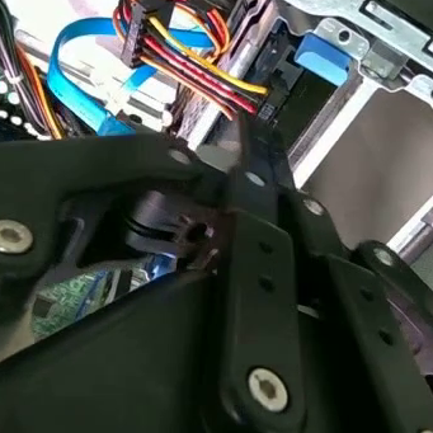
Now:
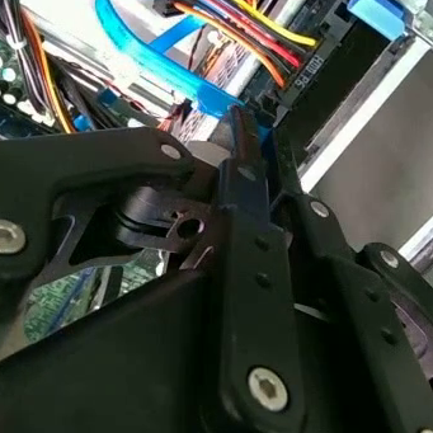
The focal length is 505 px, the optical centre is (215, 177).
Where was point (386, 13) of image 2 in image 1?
[329, 64]
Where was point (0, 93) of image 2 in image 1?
[7, 115]
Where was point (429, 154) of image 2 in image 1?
[404, 167]
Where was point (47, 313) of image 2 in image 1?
[68, 310]
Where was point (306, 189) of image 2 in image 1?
hidden
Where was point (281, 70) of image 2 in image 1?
[238, 116]
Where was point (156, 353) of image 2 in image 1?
on the gripper
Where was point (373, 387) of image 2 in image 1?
on the gripper
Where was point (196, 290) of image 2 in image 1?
on the gripper
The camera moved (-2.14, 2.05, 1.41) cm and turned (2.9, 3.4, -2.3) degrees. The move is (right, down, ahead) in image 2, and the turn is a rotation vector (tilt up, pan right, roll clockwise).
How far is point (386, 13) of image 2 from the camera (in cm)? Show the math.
Same point in image 1: (329, 64)
Lens distortion: small
Without the rotation = (329, 64) rotated by (-2.9, -3.4, 2.3) degrees = (301, 96)
Parallax in x = 301 - 386 = -85 px
Pixels from centre = 301 - 215 = 86 px
Depth = (focal length * move right - pixels from centre * move ahead) / parallax = (505 * (-2.14) - 86 * 1.41) / (-85) = (-1080.7 - 121.26) / (-85) = -1201.96 / (-85) = 14.1 cm
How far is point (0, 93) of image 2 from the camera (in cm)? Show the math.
Same point in image 1: (7, 115)
Lens distortion: small
Without the rotation = (7, 115) rotated by (-2.9, -3.4, 2.3) degrees = (-25, 130)
Parallax in y = 130 - 93 = 37 px
Pixels from centre = 130 - 177 = -47 px
Depth = (focal length * move down - pixels from centre * move ahead) / parallax = (505 * 2.05 - (-47) * 1.41) / 37 = (1035.25 - (-66.27)) / 37 = 1101.52 / 37 = 29.8 cm
